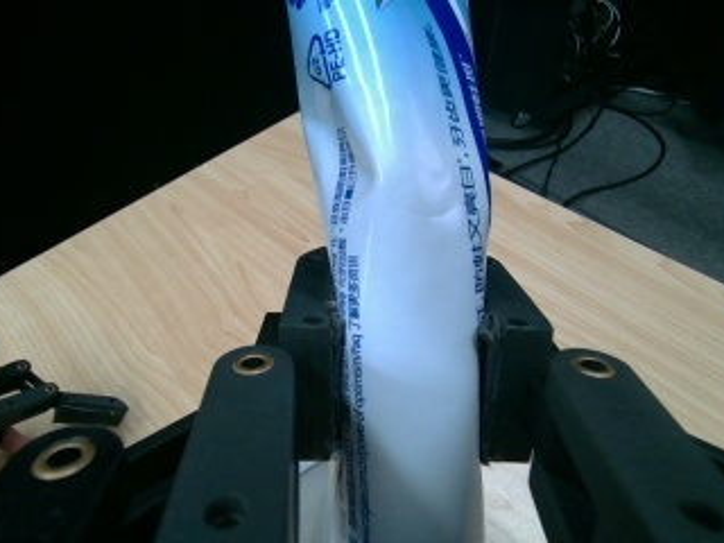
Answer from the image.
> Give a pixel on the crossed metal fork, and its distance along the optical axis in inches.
I don't see any crossed metal fork in this image.
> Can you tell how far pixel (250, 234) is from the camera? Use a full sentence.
The distance between the lens and pixel (250, 234) is 16.9 inches.
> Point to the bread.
I don't see any bread in this image.
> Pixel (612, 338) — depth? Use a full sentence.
Pixel (612, 338) lies at roughly 13.1 inches from the camera.
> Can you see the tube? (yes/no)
yes
